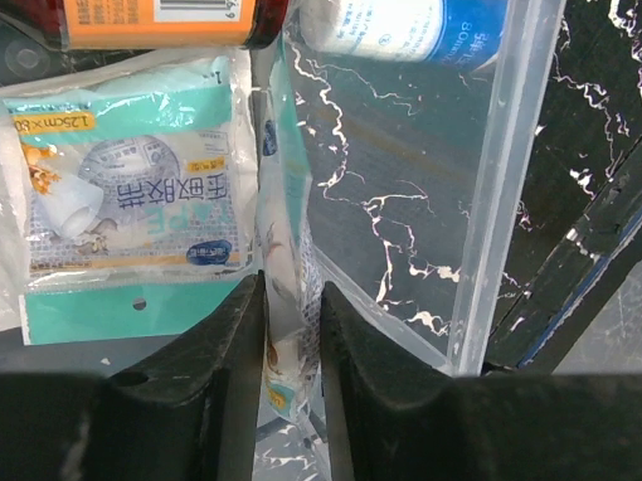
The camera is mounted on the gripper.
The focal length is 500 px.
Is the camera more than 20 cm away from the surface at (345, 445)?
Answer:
no
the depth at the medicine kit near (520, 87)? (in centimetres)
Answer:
about 8.3 cm
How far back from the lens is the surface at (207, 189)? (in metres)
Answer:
about 0.163 m
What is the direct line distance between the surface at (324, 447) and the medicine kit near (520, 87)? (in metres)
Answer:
about 0.300 m
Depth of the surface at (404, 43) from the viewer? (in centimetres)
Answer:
about 17.9 cm
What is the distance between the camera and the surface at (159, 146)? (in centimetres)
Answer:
about 14.8 cm
